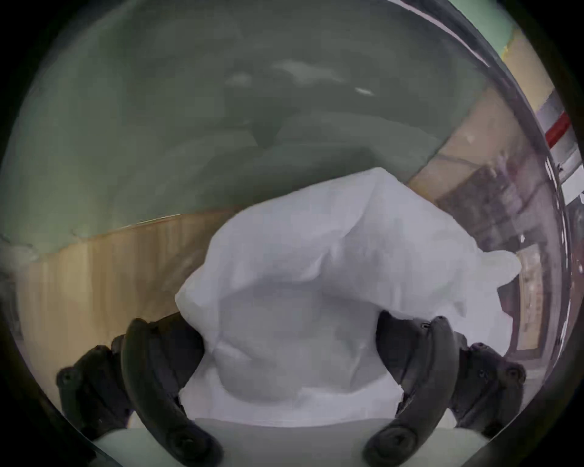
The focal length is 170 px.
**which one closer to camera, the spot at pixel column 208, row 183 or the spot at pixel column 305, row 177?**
spot at pixel column 208, row 183

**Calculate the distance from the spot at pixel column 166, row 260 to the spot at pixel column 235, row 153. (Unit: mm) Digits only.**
95

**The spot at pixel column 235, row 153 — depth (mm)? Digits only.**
102

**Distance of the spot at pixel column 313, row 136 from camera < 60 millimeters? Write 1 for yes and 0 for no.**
0

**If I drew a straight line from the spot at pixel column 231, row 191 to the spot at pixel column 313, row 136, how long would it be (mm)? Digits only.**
74

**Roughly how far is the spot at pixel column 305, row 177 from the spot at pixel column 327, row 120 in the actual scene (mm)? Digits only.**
52

